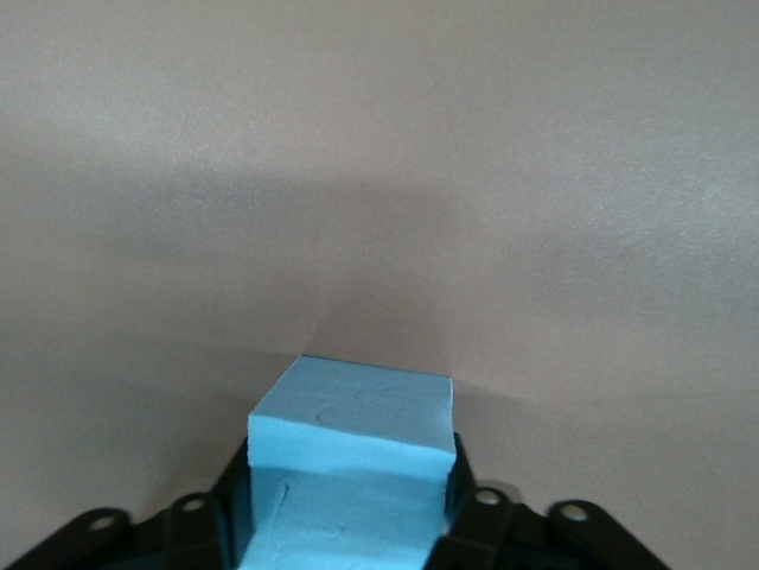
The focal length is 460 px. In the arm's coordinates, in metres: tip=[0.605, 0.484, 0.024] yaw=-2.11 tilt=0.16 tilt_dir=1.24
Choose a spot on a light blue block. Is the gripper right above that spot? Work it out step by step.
Light blue block: at (351, 458)
Where the gripper would land: (352, 454)
Offset right in the picture ≈ 0.007 m
Offset up in the picture ≈ 0.014 m
Picture right, in the arm's axes = (cos(yaw), sin(yaw)) = (cos(-2.11), sin(-2.11)) = (-0.513, -0.858)
Picture up, in the arm's axes = (-sin(yaw), cos(yaw)) = (0.858, -0.513)
Move = offset right × picture right + offset up × picture up = 0.007 × (-0.513, -0.858) + 0.014 × (0.858, -0.513) = (0.008, -0.013) m
Goal = tip + move = (0.605, 0.484) + (0.008, -0.013) = (0.613, 0.471) m
Distance to move = √(0.008² + (-0.013)²) = 0.015 m
Lined up (within 0.02 m)? 0.015 < 0.02, so yes
